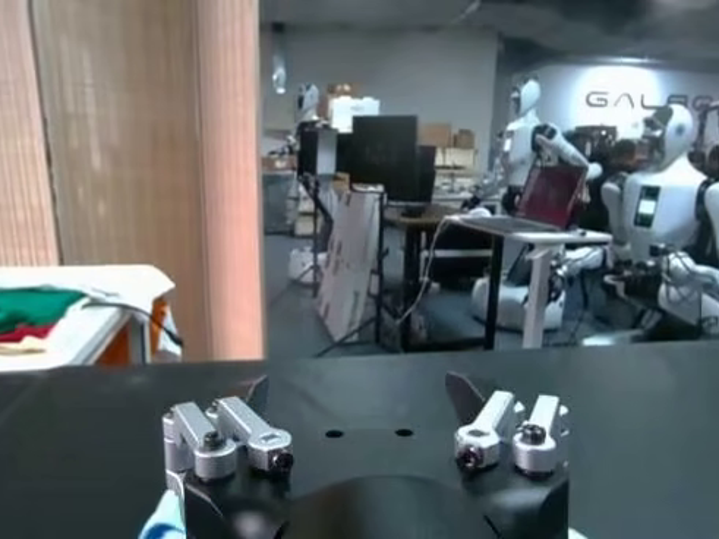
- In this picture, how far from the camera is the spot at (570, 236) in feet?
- 5.6 feet.
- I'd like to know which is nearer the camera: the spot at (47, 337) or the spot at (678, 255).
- The spot at (47, 337).
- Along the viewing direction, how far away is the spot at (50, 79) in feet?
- 4.8 feet.
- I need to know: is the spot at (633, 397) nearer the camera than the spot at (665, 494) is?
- No.
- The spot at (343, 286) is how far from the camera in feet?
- 9.4 feet.
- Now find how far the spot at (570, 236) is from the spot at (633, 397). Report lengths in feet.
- 4.1 feet.
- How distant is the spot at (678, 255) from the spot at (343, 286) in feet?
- 5.6 feet.
